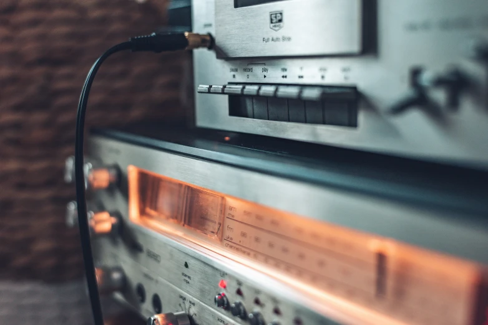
Edge to edge, the cable connector plug at column 170, row 42 spans 1.1 cm.
The longest side of the small round knob at column 94, row 220 is approximately 3.8 cm.
